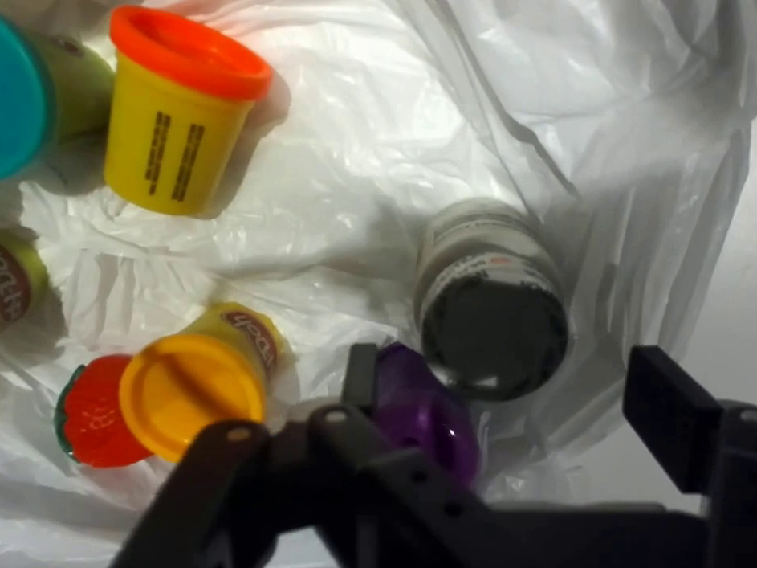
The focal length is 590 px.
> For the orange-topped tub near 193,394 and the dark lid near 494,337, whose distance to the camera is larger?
The orange-topped tub.
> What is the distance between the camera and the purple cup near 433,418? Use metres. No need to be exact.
0.19 metres.
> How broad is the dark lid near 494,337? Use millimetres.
38 millimetres.
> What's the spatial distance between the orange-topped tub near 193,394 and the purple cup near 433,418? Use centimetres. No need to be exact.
8 centimetres.
